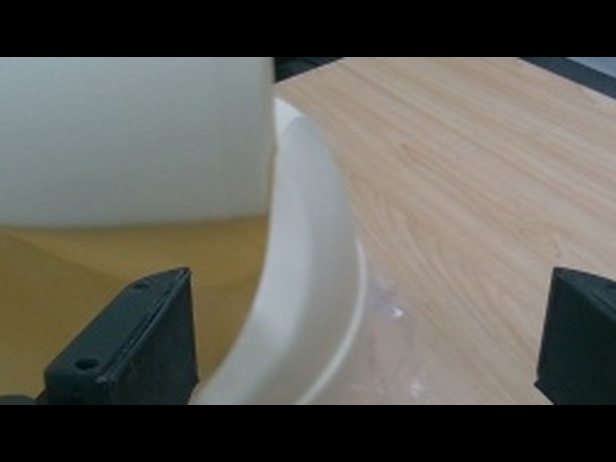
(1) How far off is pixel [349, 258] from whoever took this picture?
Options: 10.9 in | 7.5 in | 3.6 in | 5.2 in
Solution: 5.2 in
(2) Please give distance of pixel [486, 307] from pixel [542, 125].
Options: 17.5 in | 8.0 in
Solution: 8.0 in
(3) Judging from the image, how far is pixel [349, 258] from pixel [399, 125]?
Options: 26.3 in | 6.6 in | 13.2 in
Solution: 13.2 in
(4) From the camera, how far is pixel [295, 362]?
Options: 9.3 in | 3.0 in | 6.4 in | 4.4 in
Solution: 4.4 in
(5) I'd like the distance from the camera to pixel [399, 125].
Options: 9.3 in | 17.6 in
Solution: 17.6 in
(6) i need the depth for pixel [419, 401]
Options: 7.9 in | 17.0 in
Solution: 7.9 in
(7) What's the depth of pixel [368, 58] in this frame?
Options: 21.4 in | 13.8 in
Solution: 21.4 in
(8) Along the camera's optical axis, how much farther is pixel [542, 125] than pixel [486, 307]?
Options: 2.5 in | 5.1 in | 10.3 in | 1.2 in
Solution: 5.1 in
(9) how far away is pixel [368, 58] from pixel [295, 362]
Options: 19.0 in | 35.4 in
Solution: 19.0 in
